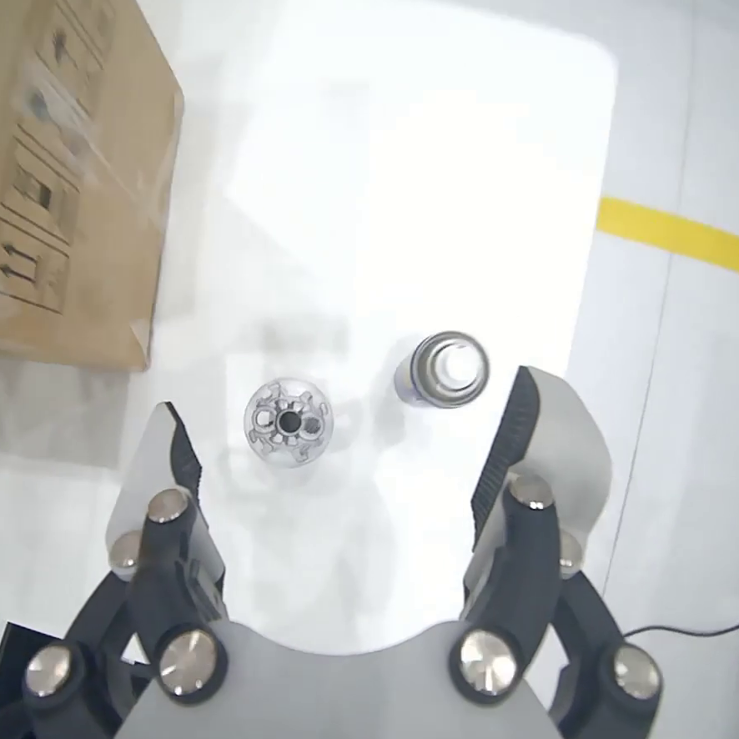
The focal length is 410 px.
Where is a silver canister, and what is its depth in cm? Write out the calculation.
Pixel: (442, 368)
Edge pixels: (441, 332), (441, 409)
Span in the image = 409 − 332 = 77 px
Physical span ≈ 4.4 cm
Depth = focal length × physical span / span in the image = 410 × 4.4 / 77 = 23.4 cm
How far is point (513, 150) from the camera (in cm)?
33.5
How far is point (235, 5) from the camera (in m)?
0.341
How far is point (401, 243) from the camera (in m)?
0.333
